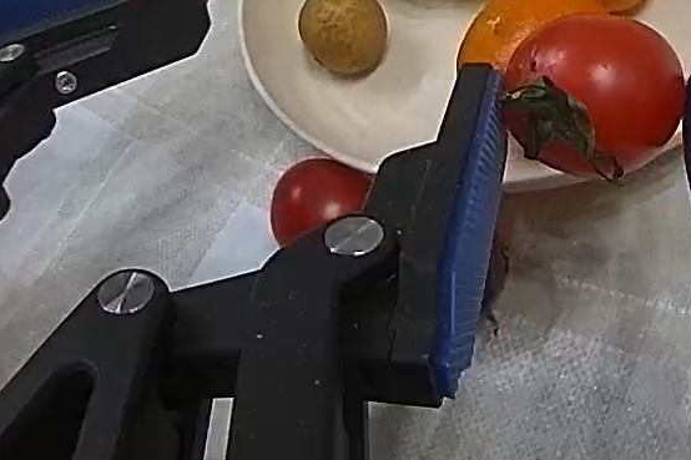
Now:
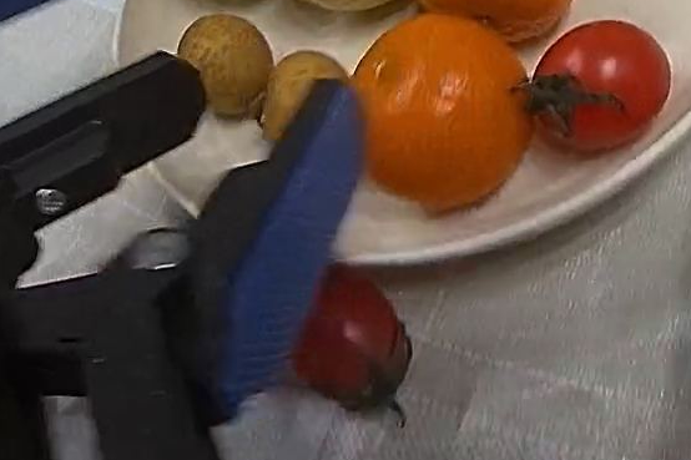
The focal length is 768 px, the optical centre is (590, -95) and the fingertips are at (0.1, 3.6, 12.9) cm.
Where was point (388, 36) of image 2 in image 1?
[499, 0]
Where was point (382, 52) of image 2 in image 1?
[495, 12]
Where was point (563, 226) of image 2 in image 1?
[650, 166]
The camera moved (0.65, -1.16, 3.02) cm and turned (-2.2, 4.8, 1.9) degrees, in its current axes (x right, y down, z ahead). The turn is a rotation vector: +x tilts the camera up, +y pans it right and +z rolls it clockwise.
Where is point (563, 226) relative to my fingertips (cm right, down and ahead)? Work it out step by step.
Same point in image 1: (650, 166)
Lens distortion: too large to triangulate
Depth by eye: about 15.9 cm
Right of the camera: about -0.6 cm
Down from the camera: about 7.1 cm
Offset = (right, down, depth) - fingertips = (-0.6, 7.1, 15.9) - (0.1, 3.6, 12.9) = (-0.7, 3.5, 3.0) cm
Between the fingers? no
